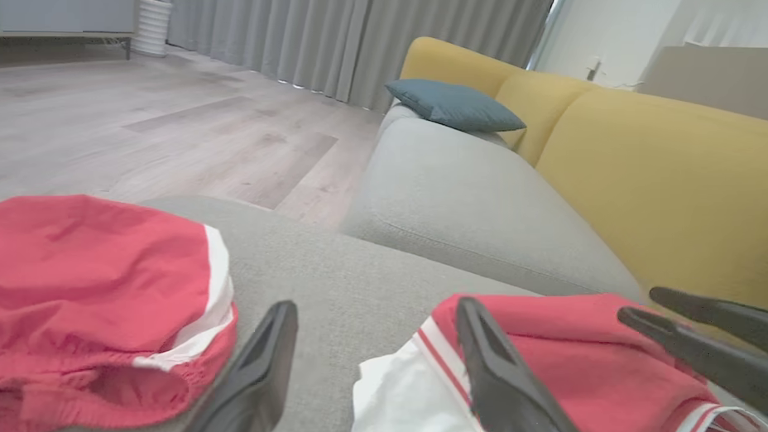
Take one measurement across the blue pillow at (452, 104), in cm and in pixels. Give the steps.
Physical span ~ 65.7 cm
Opposite edges: (386, 83), (525, 128)
Span in pixels = sqrt((525 - 386)**2 + (128 - 83)**2) = 146 px
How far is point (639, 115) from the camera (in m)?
1.028
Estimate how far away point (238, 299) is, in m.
0.315
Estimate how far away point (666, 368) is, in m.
0.268
